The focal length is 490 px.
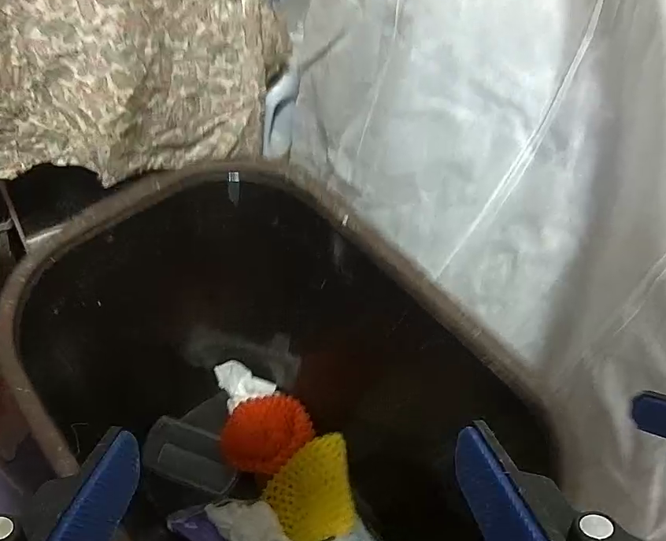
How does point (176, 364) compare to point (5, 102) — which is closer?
point (176, 364)

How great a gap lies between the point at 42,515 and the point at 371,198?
446 millimetres

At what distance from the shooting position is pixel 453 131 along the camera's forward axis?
395 millimetres

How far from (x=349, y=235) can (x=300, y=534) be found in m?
0.256

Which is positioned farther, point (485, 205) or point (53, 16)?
point (53, 16)

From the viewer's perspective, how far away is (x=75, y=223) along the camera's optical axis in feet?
0.818

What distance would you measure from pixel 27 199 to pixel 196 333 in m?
0.536

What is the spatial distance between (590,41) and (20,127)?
657mm

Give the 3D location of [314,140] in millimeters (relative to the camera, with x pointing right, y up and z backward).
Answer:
(-22, 166, -605)

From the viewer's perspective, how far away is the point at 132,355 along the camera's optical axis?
13.69 inches

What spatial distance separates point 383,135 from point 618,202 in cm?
22.5

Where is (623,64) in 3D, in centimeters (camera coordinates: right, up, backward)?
(19.8, 14.2, -26.5)

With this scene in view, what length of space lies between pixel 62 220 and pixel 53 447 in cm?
71.2

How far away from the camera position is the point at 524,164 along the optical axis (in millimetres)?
367

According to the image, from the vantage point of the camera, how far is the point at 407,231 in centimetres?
47.1

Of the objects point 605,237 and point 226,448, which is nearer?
point 605,237

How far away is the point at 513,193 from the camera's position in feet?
1.253

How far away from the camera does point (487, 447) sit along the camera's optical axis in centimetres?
9.7

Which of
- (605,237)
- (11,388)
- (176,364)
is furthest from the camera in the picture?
(176,364)

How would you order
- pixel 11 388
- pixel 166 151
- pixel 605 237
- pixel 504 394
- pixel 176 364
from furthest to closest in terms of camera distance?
pixel 166 151 > pixel 176 364 > pixel 605 237 > pixel 504 394 > pixel 11 388

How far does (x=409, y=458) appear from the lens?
34.3 centimetres

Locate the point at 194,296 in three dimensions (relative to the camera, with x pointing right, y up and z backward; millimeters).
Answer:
(-107, -19, -363)

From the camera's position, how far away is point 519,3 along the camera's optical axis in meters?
0.310
